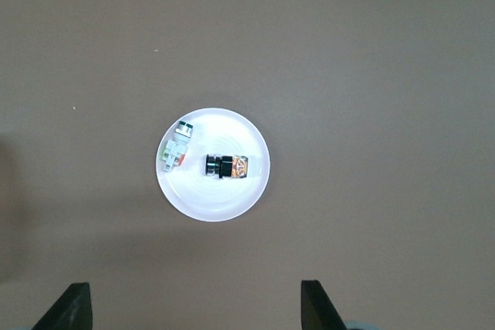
> Give the straight-line distance between the plate located at (203, 198) and the tool tip.
Estimated at 43.1 centimetres.
